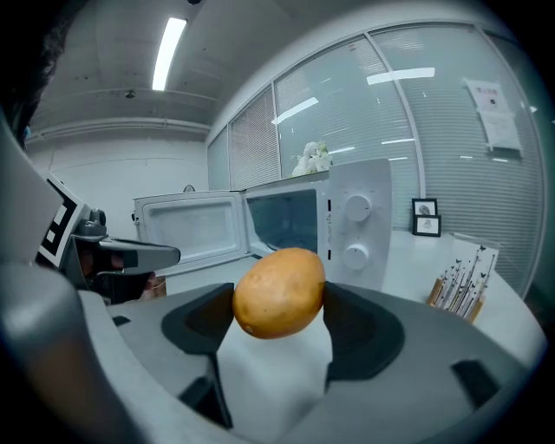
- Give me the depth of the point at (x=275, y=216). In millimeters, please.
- 589 mm
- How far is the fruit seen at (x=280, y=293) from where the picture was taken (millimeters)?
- 72 mm
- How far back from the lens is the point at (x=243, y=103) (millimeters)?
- 1483 mm
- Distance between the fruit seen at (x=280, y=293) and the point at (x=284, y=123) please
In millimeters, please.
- 1423 mm
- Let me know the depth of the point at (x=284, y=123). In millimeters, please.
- 1100 mm
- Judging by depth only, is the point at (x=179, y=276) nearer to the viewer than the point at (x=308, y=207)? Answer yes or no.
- Yes
